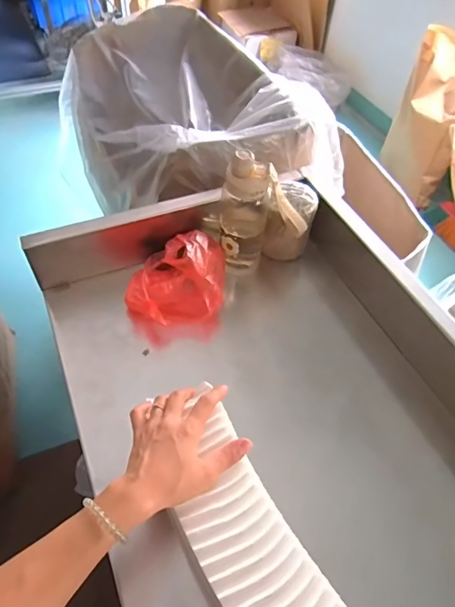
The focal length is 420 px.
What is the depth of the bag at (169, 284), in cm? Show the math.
Edge pixels: (128, 283), (224, 283)
Physical span: about 15.8 cm
Span in pixels = 224 - 128 = 96 px
Distance = focal length * physical span / span in pixels = 420 * 15.8 / 96 = 69.1 cm
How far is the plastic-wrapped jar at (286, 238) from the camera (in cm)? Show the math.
Edge pixels: (300, 182), (276, 260)
Physical span: about 15.0 cm
Span in pixels = sqrt((300 - 276)^2 + (260 - 182)^2) = 82 px
Distance = focal length * physical span / span in pixels = 420 * 15.0 / 82 = 76.8 cm
